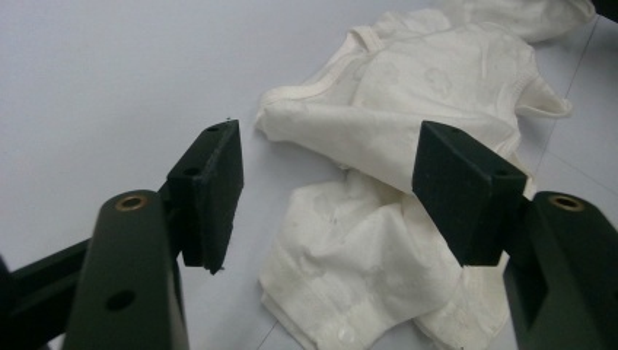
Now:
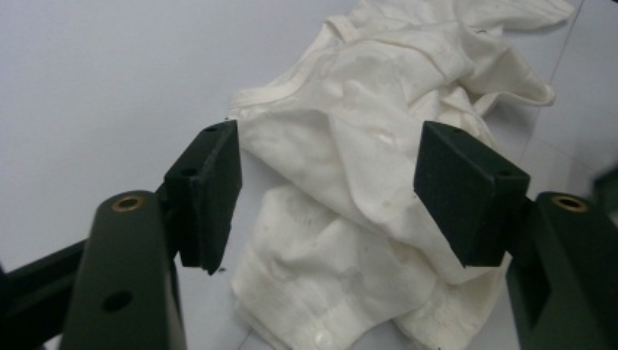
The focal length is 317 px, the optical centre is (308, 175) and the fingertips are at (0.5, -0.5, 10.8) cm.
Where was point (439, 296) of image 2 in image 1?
[461, 296]
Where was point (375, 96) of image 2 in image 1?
[400, 99]
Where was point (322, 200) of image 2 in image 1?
[350, 199]
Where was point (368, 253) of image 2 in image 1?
[392, 251]
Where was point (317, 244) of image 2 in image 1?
[344, 241]
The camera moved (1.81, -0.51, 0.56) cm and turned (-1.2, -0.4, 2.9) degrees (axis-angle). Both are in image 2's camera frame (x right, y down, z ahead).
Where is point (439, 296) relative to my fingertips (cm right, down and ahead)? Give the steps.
In image 1: (461, 296)
Lens distortion: small
Without the rotation = (461, 296) rotated by (1.2, 0.4, -2.9) degrees = (468, 281)
Disparity in x = 468 − 439 = 29 px
Pixels from centre = 468 − 308 = 160 px
Depth = (focal length × move right − pixels from centre × move ahead) ÷ disparity = (317 × 1.81 − 160 × 0.56) ÷ 29 = (573.77 − 89.6) ÷ 29 = 484.17 ÷ 29 = 16.7 cm
Right of the camera = (x − centre x) × depth ÷ focal length = (439 − 308) × 16.7 ÷ 317 = 6.9 cm
Down from the camera = (y − centre y) × depth ÷ focal length = (296 − 175) × 16.7 ÷ 317 = 6.4 cm
Offset = (right, down, depth) − fingertips = (6.9, 6.4, 16.7) − (0.5, -0.5, 10.8) = (6.4, 6.9, 5.9) cm
Between the fingers? no
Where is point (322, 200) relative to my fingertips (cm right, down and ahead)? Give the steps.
In image 1: (350, 199)
Lens distortion: small
Without the rotation = (350, 199) rotated by (1.2, 0.4, -2.9) degrees = (353, 190)
Disparity in x = 353 − 322 = 31 px
Pixels from centre = 353 − 308 = 45 px
Depth = (focal length × move right − pixels from centre × move ahead) ÷ disparity = (317 × 1.81 − 45 × 0.56) ÷ 31 = (573.77 − 25.2) ÷ 31 = 548.57 ÷ 31 = 17.7 cm
Right of the camera = (x − centre x) × depth ÷ focal length = (322 − 308) × 17.7 ÷ 317 = 0.8 cm
Down from the camera = (y − centre y) × depth ÷ focal length = (200 − 175) × 17.7 ÷ 317 = 1.4 cm
Offset = (right, down, depth) − fingertips = (0.8, 1.4, 17.7) − (0.5, -0.5, 10.8) = (0.3, 1.9, 6.9) cm
Between the fingers? no
